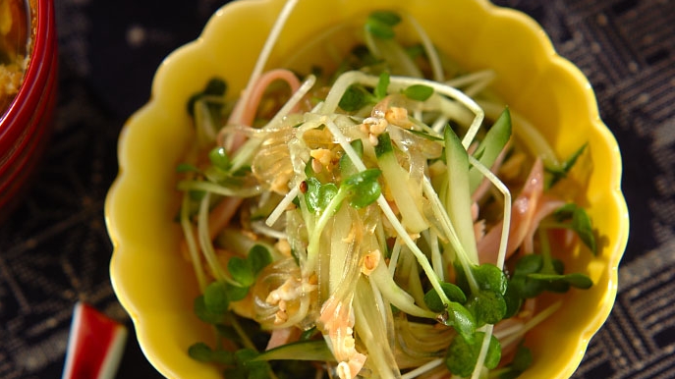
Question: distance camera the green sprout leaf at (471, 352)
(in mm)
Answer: around 275 mm

